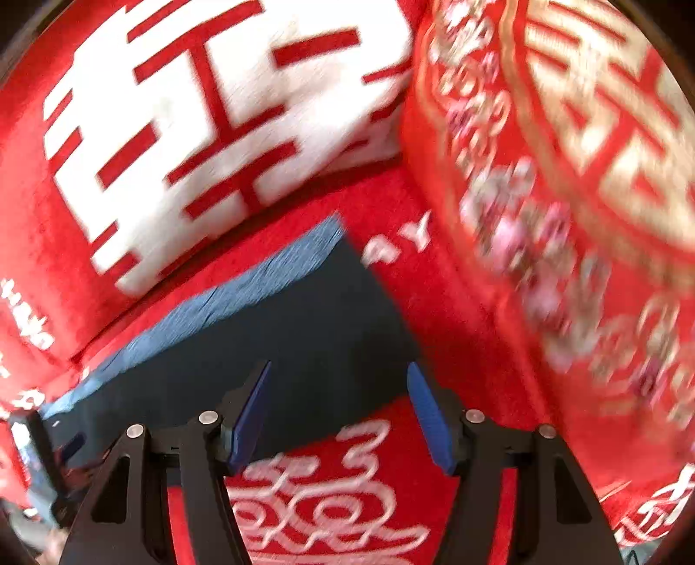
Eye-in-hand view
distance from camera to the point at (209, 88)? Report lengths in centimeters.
The point at (209, 88) sits about 13.8 centimeters away.
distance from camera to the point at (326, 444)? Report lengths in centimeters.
The point at (326, 444) sits about 18.3 centimeters away.
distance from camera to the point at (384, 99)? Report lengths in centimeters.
The point at (384, 99) sits about 18.5 centimeters away.
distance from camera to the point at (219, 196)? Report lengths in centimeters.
The point at (219, 196) sits about 21.5 centimeters away.
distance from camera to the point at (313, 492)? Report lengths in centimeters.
The point at (313, 492) sits about 16.9 centimeters away.
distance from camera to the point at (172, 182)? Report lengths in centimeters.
The point at (172, 182) sits about 18.1 centimeters away.
